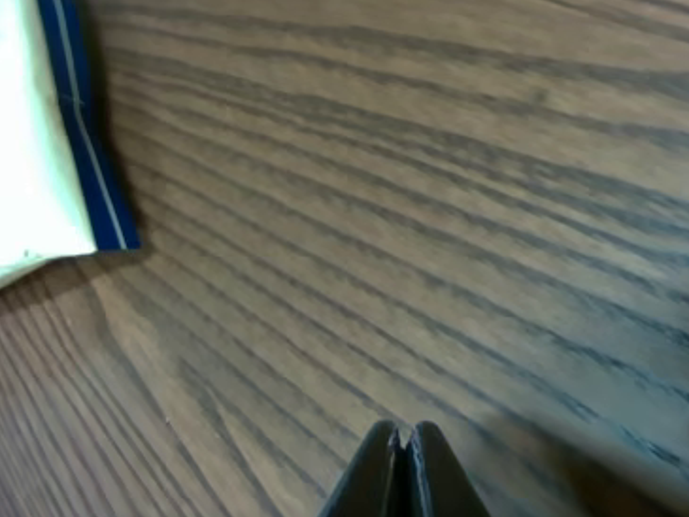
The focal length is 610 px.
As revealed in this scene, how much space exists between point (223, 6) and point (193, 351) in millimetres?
108

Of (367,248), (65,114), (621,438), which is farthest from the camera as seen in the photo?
(65,114)

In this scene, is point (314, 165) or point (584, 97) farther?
point (314, 165)

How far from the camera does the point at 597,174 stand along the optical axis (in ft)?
0.378

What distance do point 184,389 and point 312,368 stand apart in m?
0.042

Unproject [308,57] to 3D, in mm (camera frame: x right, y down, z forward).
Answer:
(-10, -56, 168)

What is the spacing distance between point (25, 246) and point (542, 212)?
139 millimetres

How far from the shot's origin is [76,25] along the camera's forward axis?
22.6 centimetres

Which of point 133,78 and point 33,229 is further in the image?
point 133,78

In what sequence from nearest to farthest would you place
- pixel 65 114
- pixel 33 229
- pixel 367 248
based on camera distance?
pixel 367 248, pixel 33 229, pixel 65 114

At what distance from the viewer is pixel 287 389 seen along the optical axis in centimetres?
14.8

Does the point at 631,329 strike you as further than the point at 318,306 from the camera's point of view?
No

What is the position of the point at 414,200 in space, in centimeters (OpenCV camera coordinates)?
(1.6, -1.3, 13.9)

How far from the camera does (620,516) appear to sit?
10.1cm

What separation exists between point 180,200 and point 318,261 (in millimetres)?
57

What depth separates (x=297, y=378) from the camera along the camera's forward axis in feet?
0.482

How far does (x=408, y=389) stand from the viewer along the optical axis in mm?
130

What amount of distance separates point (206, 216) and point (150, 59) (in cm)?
7.1

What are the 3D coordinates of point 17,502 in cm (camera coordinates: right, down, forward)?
(-9.8, 7.4, 19.8)

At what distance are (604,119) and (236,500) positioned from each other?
11.9 centimetres

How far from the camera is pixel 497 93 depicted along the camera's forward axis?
0.132 m

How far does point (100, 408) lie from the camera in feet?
0.609

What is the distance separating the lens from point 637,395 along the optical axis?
103 mm
